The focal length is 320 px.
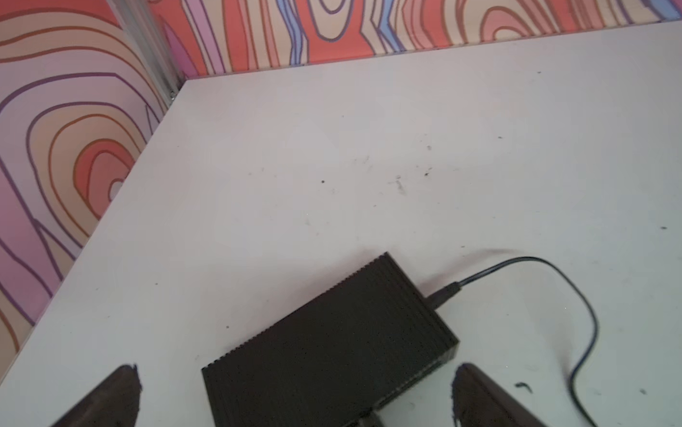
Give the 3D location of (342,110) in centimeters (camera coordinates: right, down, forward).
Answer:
(-0.1, -11.1, 37.0)

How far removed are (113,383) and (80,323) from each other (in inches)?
9.47

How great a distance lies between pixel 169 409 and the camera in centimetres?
20.5

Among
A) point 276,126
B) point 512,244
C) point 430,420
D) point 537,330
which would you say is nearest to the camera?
point 430,420

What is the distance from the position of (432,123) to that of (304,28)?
0.760 ft

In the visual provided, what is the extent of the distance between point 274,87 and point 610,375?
1.300ft

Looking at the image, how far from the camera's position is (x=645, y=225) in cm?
25.3

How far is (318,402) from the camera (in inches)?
7.04

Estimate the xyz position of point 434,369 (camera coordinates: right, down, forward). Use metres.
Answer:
(0.053, 0.084, 0.202)

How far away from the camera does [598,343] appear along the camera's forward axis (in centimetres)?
21.2

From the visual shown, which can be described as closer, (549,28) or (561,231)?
(561,231)

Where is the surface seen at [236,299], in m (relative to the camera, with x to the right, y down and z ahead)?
(-0.083, 0.062, 0.247)

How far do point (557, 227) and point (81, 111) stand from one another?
48.8cm

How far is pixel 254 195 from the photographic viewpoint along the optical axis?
0.309m

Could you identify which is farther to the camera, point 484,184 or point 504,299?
point 484,184

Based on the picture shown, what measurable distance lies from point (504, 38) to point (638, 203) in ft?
0.874

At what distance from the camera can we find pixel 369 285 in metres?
0.216

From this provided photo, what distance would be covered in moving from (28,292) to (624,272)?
50.3cm

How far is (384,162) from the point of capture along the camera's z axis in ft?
1.036

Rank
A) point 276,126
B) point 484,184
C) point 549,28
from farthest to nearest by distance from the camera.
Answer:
point 549,28
point 276,126
point 484,184

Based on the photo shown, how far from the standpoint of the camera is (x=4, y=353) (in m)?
0.270

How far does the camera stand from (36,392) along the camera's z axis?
0.716ft

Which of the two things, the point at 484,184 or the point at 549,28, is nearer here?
the point at 484,184
